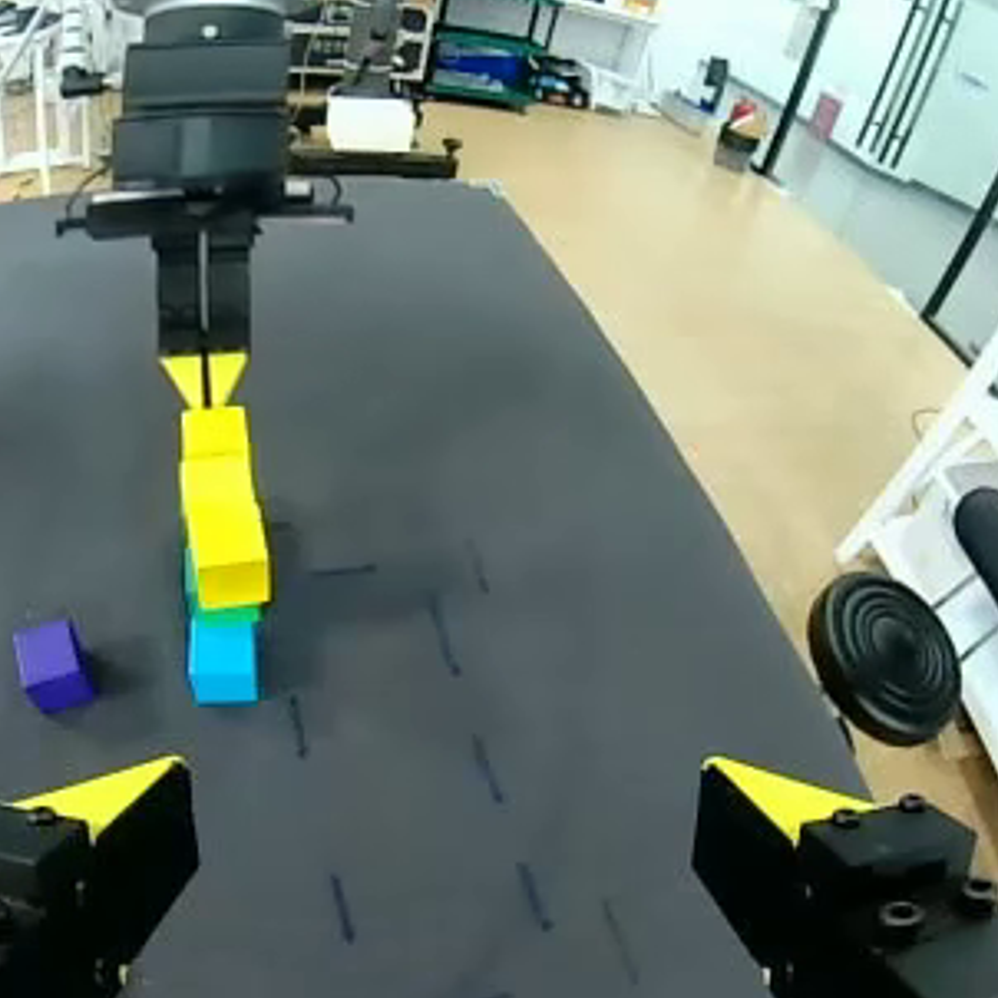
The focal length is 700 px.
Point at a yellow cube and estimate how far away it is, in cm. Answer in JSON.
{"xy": [226, 530], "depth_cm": 27.2}
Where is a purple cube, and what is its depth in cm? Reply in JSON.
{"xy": [47, 655], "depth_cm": 27.6}
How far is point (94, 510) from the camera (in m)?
0.368
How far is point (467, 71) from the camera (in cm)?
334.9
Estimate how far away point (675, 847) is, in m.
0.308
